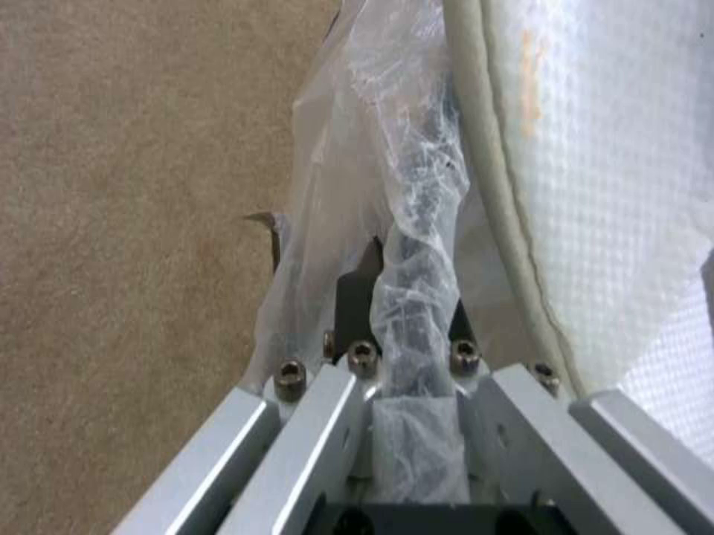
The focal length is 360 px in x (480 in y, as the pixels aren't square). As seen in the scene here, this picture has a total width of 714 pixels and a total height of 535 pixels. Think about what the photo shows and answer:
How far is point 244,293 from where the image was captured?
365 mm

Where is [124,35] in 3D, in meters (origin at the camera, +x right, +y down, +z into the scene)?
(-0.251, -0.190, 0.386)

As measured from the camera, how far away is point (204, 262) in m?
0.358

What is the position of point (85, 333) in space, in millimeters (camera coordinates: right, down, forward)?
(-235, 41, 309)

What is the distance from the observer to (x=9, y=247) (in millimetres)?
305

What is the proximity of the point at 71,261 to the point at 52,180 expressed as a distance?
0.206 ft

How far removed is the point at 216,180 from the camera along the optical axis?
0.382 metres

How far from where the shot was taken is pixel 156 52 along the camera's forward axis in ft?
1.291

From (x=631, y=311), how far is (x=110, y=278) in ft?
1.251

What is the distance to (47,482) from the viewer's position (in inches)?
10.97

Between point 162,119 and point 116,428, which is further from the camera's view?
point 162,119

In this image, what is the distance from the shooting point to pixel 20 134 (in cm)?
32.9

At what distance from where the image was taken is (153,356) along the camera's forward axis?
1.061 ft

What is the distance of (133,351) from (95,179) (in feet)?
0.431

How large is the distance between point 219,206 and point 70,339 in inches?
6.14

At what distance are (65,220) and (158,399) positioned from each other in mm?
150

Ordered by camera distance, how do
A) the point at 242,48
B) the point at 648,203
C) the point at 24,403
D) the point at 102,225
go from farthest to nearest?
the point at 242,48 > the point at 102,225 > the point at 24,403 > the point at 648,203

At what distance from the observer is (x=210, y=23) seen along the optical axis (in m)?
0.426

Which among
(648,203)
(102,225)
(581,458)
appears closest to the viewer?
(581,458)

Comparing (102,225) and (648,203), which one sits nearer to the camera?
(648,203)

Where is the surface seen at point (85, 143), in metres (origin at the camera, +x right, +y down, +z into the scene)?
(-0.263, -0.092, 0.346)

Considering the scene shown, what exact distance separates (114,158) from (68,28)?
12.1cm

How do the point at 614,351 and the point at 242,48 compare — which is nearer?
the point at 614,351
